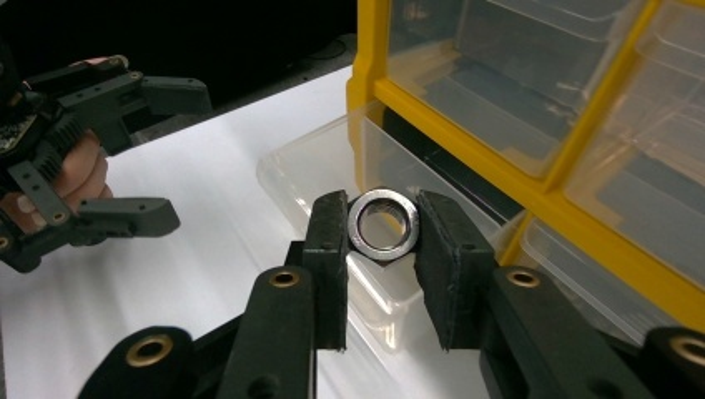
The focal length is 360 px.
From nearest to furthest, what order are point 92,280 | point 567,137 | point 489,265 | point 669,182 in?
point 489,265, point 669,182, point 567,137, point 92,280

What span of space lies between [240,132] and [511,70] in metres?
0.30

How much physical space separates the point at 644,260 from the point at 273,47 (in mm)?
1266

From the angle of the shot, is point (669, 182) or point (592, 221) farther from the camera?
point (592, 221)

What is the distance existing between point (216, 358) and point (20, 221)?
0.18 meters

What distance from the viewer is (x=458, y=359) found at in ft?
0.75

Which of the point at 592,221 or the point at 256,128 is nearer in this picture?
the point at 592,221

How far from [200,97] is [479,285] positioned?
0.717 ft

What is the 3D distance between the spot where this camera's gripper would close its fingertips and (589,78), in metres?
0.09

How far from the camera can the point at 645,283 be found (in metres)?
0.14

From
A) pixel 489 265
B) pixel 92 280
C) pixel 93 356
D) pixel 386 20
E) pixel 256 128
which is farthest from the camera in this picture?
pixel 256 128

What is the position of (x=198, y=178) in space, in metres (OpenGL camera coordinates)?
(-0.144, 0.021, -0.341)

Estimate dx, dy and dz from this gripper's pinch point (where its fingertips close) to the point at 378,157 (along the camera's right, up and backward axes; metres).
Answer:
(0.009, 0.037, -0.125)

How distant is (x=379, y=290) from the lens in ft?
0.50

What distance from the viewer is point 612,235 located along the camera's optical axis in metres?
0.15

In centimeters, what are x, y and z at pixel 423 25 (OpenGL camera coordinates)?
(3.6, 8.8, -18.2)

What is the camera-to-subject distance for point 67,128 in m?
0.21

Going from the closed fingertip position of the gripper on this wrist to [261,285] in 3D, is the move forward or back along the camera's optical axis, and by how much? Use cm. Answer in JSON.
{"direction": "back", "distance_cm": 4.5}

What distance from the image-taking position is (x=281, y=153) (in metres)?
0.21

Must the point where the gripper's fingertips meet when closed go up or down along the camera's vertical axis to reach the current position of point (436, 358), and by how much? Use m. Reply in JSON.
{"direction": "down", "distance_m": 0.093}

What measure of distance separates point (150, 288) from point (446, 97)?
0.808 ft

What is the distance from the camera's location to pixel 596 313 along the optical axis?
0.574 feet

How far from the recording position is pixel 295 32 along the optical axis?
1.24 m

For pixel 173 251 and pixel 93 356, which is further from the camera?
pixel 173 251

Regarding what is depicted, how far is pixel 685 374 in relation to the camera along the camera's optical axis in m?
0.05

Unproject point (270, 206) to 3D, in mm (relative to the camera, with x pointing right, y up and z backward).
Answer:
(-71, -6, -315)

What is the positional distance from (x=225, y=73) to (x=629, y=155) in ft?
3.98
